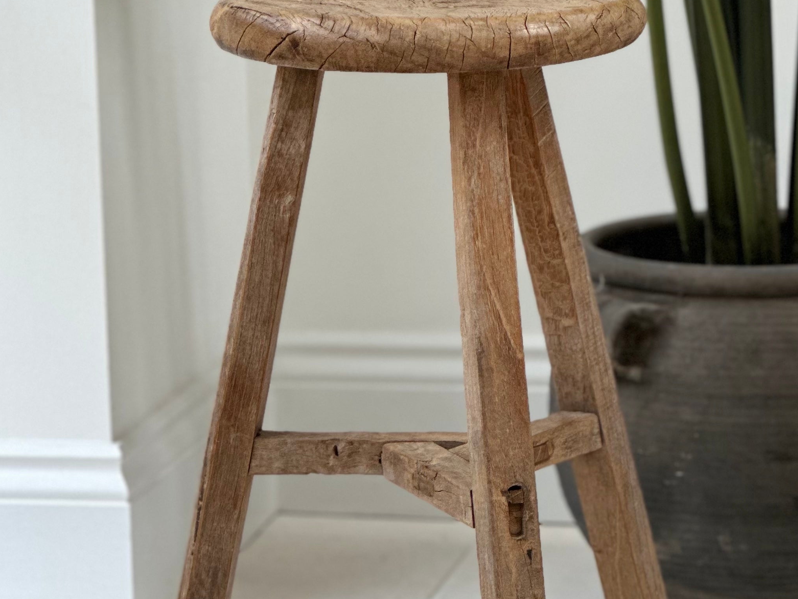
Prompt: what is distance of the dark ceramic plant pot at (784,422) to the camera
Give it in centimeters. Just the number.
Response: 195.0

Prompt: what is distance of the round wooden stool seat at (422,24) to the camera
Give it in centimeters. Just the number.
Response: 155.8

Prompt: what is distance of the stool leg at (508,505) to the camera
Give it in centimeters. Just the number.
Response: 162.2

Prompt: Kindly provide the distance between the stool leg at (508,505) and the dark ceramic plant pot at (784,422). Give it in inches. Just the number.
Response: 15.4

